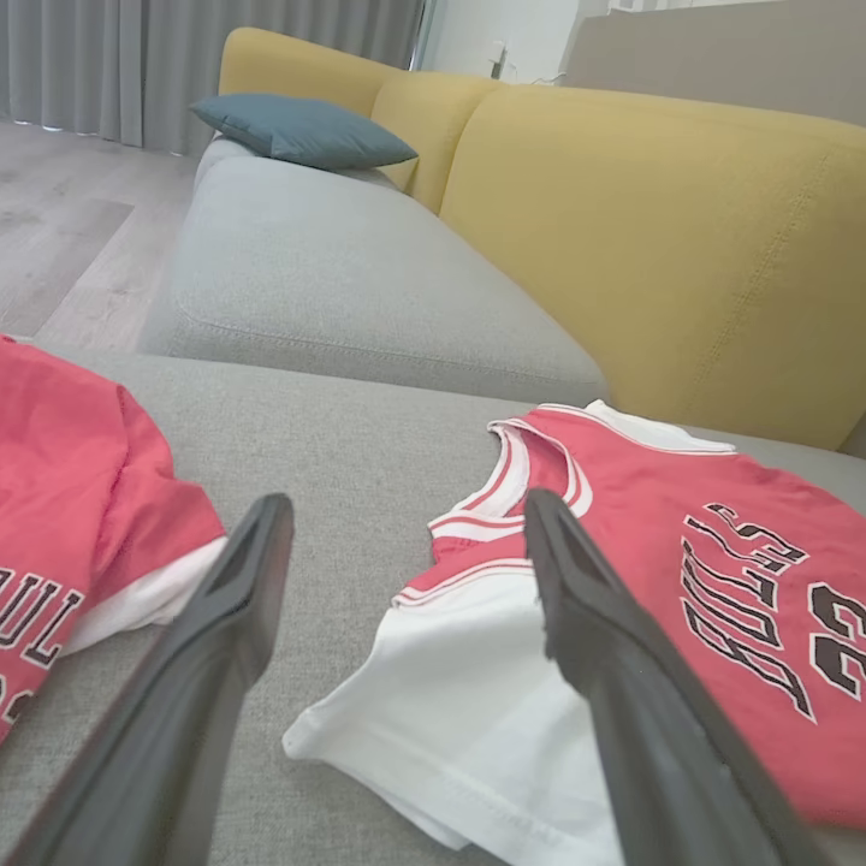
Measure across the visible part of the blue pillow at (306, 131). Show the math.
True size ≈ 65.2 cm
Edge pixels: (191, 106), (417, 156)
Apparent size = √((417 − 191)² + (156 − 106)²) = 231 px
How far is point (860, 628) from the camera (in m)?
0.313
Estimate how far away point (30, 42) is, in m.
2.807
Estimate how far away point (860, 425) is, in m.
0.794
